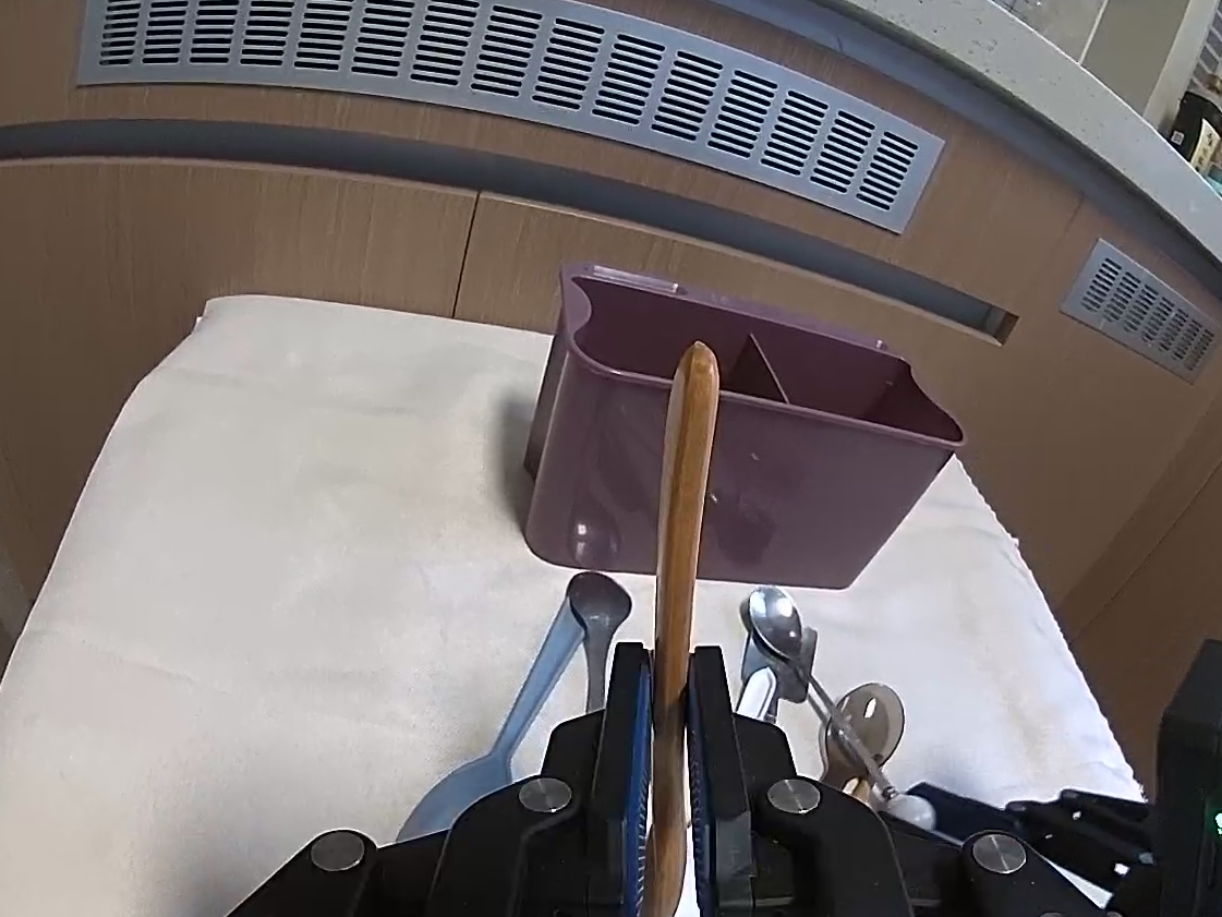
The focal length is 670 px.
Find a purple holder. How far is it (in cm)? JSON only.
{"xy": [748, 487], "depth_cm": 28.0}
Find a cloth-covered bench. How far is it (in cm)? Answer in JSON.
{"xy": [245, 618], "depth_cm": 21.8}
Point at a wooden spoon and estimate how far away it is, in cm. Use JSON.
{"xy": [684, 510], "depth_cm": 10.3}
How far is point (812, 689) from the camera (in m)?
0.29
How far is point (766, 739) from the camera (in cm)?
9.2
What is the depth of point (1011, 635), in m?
0.35
